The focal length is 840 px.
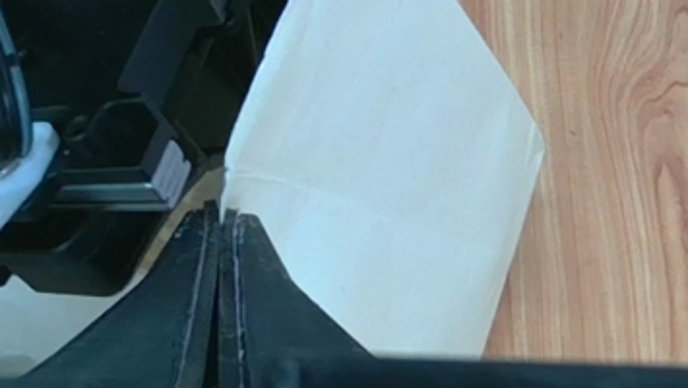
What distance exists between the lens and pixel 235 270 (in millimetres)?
115

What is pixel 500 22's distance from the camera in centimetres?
46.9

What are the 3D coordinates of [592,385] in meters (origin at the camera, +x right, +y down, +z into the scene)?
(0.010, 0.008, 0.037)

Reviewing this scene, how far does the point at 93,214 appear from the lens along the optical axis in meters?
0.134

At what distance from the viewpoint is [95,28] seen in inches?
5.30

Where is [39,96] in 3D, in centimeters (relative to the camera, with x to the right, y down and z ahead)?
(-5.0, -1.6, 13.1)

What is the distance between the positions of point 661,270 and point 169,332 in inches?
16.55

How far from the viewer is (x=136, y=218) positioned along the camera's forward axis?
140 mm

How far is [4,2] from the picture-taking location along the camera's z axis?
131mm

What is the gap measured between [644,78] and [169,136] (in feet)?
1.289

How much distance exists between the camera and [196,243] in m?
0.127

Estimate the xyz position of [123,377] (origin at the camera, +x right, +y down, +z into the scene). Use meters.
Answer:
(-0.021, 0.017, 0.078)

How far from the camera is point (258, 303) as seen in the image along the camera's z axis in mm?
102

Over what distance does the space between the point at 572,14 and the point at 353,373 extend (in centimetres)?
46.5

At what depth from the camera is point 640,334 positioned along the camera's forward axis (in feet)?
1.533
